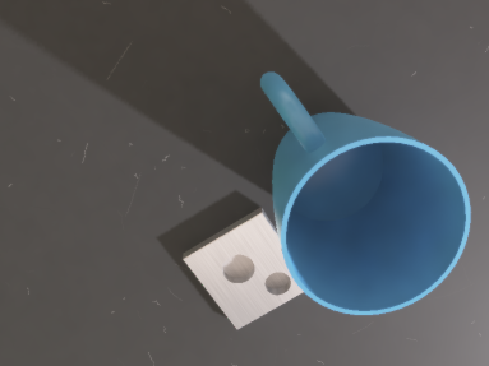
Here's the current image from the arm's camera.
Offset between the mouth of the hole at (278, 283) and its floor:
0.008m
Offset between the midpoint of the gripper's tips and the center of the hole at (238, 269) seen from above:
0.047m
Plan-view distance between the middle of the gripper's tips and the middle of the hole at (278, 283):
0.063m
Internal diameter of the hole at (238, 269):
0.020m
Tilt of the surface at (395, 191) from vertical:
6 degrees
